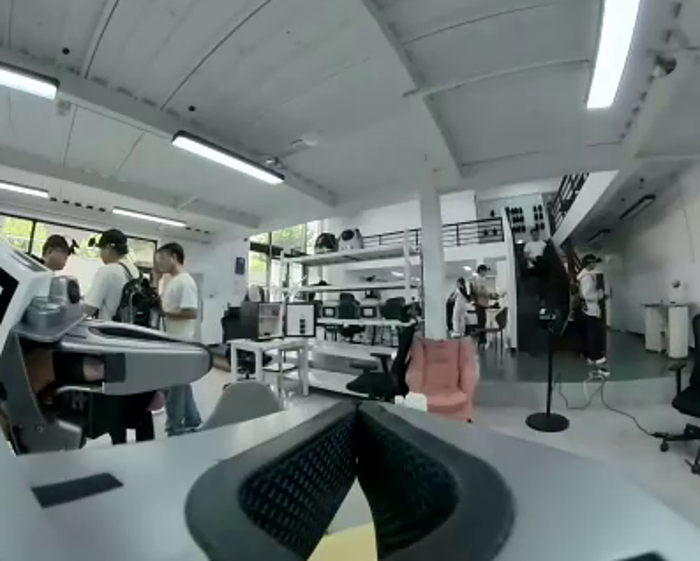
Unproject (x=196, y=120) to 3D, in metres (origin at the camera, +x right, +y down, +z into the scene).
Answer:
(-1.459, -1.493, 2.115)

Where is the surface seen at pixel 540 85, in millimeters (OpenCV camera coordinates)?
(1483, -1524, 1530)

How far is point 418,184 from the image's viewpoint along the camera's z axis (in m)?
3.273

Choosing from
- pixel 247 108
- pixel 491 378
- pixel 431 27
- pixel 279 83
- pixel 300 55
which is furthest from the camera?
pixel 491 378

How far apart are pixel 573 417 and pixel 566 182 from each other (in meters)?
4.352

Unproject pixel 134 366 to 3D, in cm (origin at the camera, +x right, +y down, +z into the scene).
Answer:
(-13.5, 5.4, 14.0)

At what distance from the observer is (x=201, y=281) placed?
196.60 inches

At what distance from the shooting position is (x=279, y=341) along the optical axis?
321.5 centimetres

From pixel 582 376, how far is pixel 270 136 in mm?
4268

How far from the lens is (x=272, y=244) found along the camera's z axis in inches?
195.74

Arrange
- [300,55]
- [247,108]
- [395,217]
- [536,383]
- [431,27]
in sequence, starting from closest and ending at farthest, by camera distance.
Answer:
[431,27] → [300,55] → [247,108] → [536,383] → [395,217]

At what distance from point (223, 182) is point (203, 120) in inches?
54.47

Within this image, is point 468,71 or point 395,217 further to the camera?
point 395,217

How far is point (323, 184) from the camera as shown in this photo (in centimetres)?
364.0

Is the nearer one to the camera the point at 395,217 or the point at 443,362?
the point at 443,362

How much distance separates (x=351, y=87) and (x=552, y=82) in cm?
159.2

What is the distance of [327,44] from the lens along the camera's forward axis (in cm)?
141.8

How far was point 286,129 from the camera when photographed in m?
2.377

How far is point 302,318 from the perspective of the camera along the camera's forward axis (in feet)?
10.886

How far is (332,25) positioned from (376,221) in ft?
14.831

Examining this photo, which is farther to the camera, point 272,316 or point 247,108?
point 272,316

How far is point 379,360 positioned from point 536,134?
286.7cm

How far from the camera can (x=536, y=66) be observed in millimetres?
1258
